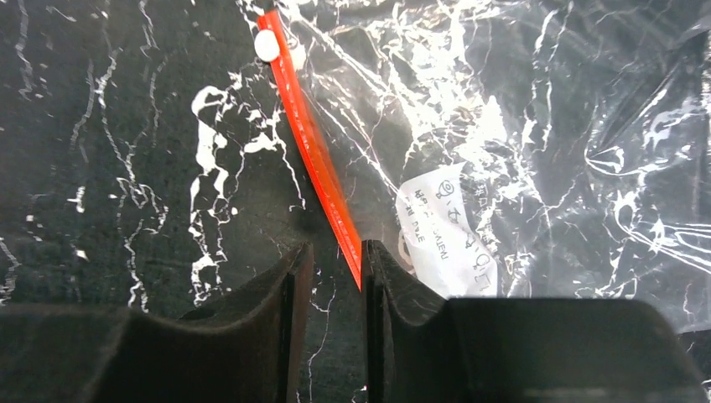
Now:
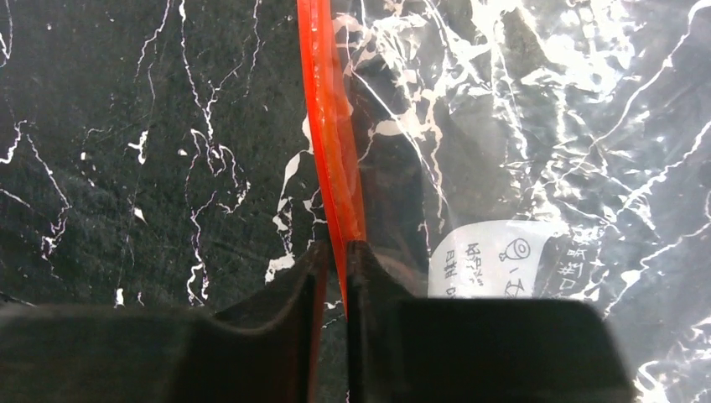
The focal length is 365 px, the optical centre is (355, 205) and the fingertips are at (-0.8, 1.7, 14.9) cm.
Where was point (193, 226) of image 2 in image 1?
[127, 252]
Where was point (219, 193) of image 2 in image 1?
[145, 220]
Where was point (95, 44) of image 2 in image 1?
[37, 134]
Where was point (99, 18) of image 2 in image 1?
[40, 115]
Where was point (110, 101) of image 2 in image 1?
[51, 171]
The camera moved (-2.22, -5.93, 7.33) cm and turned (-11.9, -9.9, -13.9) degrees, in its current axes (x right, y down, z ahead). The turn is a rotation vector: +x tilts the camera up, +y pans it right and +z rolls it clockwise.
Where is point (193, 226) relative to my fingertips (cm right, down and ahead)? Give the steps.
Match in image 1: (127, 252)
Lens distortion: small
Without the rotation = (127, 252) rotated by (11.9, 9.9, 13.9) degrees = (210, 131)
Disparity in y = 131 − 226 = -95 px
Pixels from centre = 131 − 205 = -74 px
Depth = (focal length × move down − pixels from centre × move ahead) / disparity = (365 × (-5.93) − (-74) × 7.33) / (-95) = (-2164.45 − (-542.42)) / (-95) = -1622.03 / (-95) = 17.1 cm
Right of the camera = (x − centre x) × depth / focal length = (193 − 355) × 17.1 / 365 = -7.6 cm
Down from the camera = (y − centre y) × depth / focal length = (226 − 205) × 17.1 / 365 = 1.0 cm
Offset = (right, down, depth) − fingertips = (-7.6, 1.0, 17.1) − (-0.8, 1.7, 14.9) = (-6.8, -0.7, 2.2) cm
Between the fingers? no
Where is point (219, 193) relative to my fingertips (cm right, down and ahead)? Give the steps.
Match in image 1: (145, 220)
Lens distortion: small
Without the rotation = (145, 220) rotated by (11.9, 9.9, 13.9) degrees = (229, 105)
Disparity in y = 105 − 193 = -88 px
Pixels from centre = 105 − 205 = -100 px
Depth = (focal length × move down − pixels from centre × move ahead) / disparity = (365 × (-5.93) − (-100) × 7.33) / (-88) = (-2164.45 − (-733)) / (-88) = -1431.45 / (-88) = 16.3 cm
Right of the camera = (x − centre x) × depth / focal length = (219 − 355) × 16.3 / 365 = -6.1 cm
Down from the camera = (y − centre y) × depth / focal length = (193 − 205) × 16.3 / 365 = -0.5 cm
Offset = (right, down, depth) − fingertips = (-6.1, -0.5, 16.3) − (-0.8, 1.7, 14.9) = (-5.3, -2.2, 1.4) cm
Between the fingers? no
